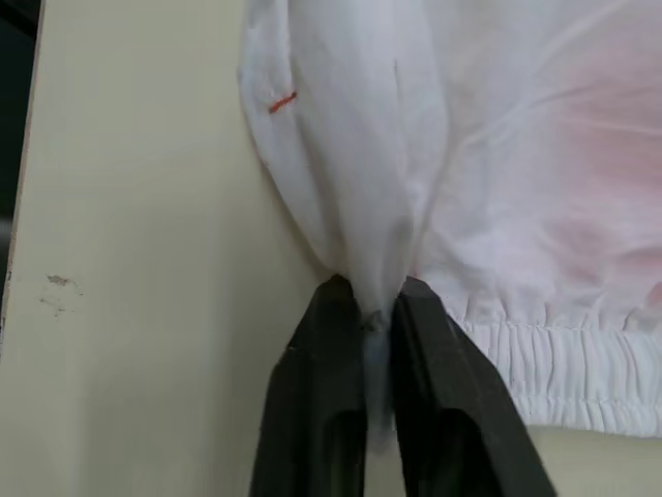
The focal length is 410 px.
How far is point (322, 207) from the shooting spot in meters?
0.084

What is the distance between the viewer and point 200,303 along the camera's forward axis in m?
0.099

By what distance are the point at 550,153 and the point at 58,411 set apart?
0.133 metres

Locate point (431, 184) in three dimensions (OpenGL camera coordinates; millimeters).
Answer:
(23, 14, -89)

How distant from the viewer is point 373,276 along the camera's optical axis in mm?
75

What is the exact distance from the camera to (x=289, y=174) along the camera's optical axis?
0.286 feet

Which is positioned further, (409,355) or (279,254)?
(279,254)

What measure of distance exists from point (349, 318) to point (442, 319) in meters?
0.016

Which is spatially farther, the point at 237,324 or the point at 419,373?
the point at 237,324

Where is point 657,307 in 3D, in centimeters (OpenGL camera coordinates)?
(7.9, -1.4, -9.6)

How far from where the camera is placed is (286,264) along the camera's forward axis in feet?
0.334

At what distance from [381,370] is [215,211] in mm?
56

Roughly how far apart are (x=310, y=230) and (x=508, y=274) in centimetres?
4.7

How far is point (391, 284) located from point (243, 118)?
0.059 m

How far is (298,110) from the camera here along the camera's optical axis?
0.269ft

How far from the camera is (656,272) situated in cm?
9.7

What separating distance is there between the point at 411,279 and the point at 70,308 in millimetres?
80

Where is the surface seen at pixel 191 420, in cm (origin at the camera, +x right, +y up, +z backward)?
(-3.1, -4.0, -9.5)

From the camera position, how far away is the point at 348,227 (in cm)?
7.5

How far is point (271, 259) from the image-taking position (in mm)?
102
